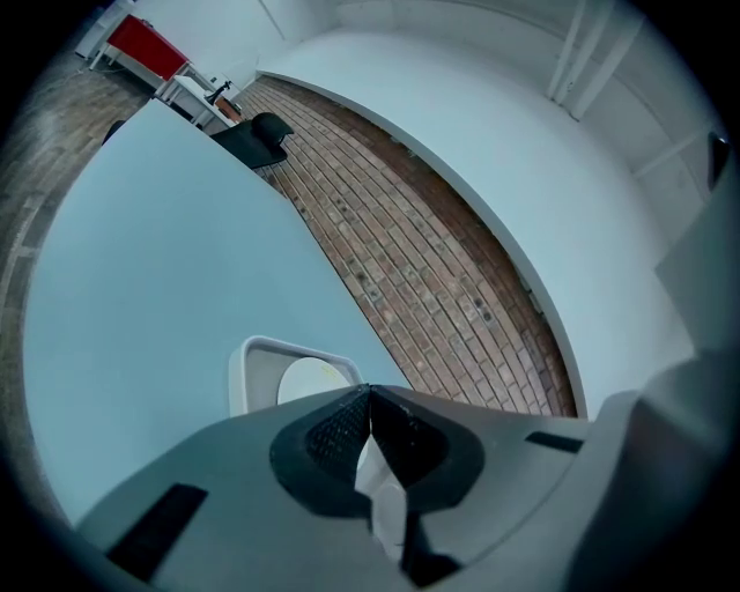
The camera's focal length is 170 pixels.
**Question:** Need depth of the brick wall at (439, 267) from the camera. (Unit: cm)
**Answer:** The depth is 73.9 cm.

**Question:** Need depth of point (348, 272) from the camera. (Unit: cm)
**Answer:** The depth is 81.7 cm.

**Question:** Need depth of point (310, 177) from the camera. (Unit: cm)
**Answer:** The depth is 89.9 cm.

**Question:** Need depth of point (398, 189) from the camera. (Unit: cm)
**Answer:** The depth is 79.2 cm.

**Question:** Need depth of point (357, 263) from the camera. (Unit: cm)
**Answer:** The depth is 81.1 cm.

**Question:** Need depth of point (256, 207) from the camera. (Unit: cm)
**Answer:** The depth is 43.9 cm.

